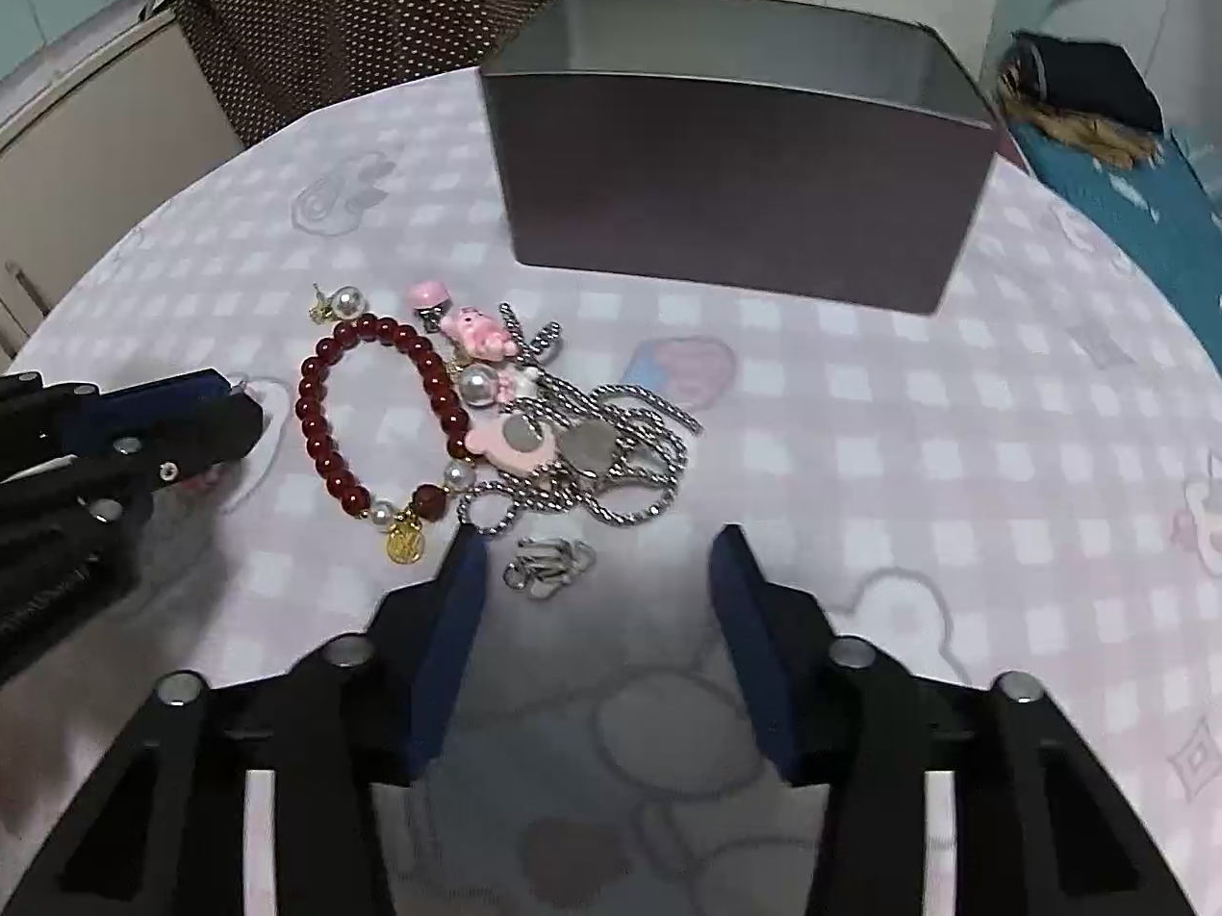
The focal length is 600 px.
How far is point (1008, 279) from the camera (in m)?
0.177
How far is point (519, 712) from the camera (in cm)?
11.0
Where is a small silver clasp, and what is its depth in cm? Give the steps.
Location: (546, 567)
Opposite edges: (505, 569), (589, 569)
Span in pixels = 589 - 505 = 84 px
Actual span ≈ 1.9 cm
Depth = focal length · actual span / span in pixels = 600 · 1.9 / 84 = 13.6 cm
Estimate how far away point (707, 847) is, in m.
0.089
